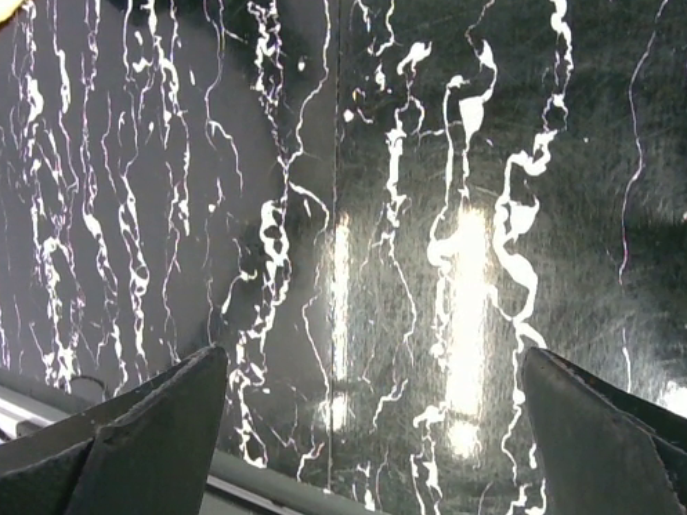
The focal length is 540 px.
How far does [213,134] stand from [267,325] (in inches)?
5.64

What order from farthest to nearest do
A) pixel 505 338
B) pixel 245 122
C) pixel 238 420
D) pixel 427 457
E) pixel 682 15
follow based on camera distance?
pixel 238 420 > pixel 245 122 > pixel 427 457 > pixel 505 338 > pixel 682 15

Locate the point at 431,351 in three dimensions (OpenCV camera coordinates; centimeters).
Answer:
(5.3, 5.6, 31.7)

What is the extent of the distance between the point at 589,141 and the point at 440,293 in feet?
0.370

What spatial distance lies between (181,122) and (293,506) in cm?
30.1

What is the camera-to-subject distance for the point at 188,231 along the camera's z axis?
0.430m

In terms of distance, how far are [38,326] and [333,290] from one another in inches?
15.43

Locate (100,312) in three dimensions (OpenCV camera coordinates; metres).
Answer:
(-0.225, 0.052, 0.514)

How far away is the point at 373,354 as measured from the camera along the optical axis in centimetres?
34.1

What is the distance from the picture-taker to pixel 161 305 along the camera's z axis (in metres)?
0.460

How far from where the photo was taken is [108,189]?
1.591 feet

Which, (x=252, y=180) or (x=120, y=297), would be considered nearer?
(x=252, y=180)

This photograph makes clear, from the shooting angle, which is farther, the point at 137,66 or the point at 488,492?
the point at 137,66

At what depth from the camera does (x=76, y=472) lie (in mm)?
76

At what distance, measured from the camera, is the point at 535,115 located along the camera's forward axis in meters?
0.270

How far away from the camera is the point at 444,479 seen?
0.321 meters

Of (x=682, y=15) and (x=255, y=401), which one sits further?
(x=255, y=401)

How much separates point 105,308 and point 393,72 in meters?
0.348

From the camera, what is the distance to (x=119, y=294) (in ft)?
1.614

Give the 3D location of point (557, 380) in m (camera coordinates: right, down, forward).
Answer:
(0.048, 0.027, 0.116)

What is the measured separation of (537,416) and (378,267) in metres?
0.206

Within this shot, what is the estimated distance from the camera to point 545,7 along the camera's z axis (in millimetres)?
263

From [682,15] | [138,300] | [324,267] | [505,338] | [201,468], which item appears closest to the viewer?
[201,468]
